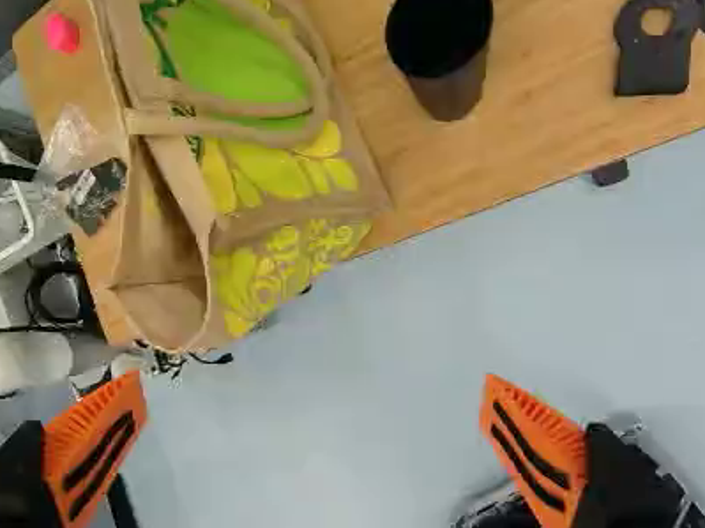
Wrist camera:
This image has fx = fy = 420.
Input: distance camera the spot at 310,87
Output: 49.6 centimeters
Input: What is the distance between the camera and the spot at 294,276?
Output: 43.7 centimeters
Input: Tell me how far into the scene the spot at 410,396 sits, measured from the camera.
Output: 117.6 centimeters
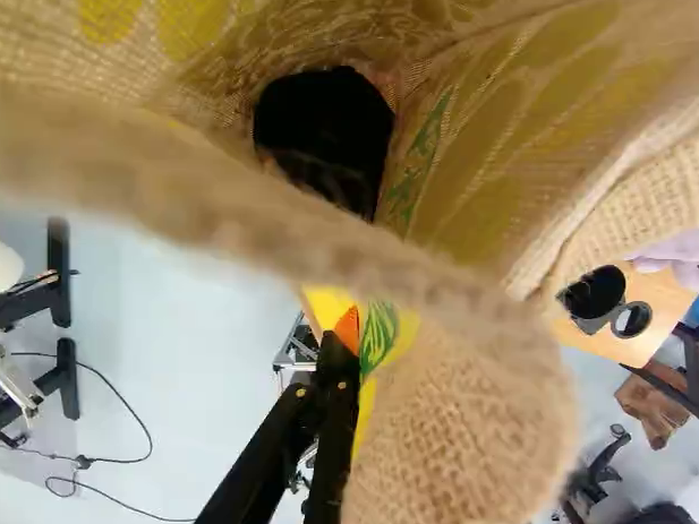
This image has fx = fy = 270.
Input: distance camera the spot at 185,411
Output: 145.3 centimeters
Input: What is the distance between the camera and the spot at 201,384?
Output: 140.4 centimeters
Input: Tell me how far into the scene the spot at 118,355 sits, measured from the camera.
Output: 137.2 centimeters
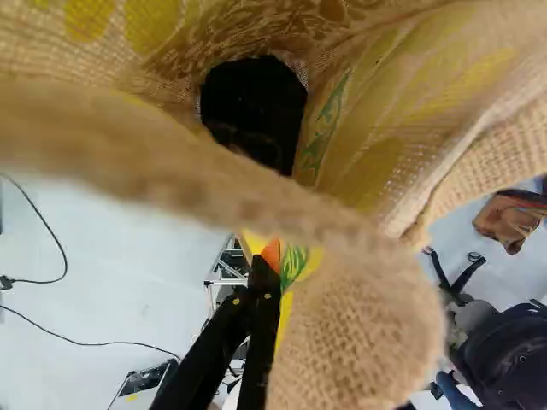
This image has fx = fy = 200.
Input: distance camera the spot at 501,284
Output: 135.1 centimeters
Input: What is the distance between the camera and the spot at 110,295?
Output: 132.4 centimeters
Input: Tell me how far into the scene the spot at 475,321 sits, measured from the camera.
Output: 102.6 centimeters
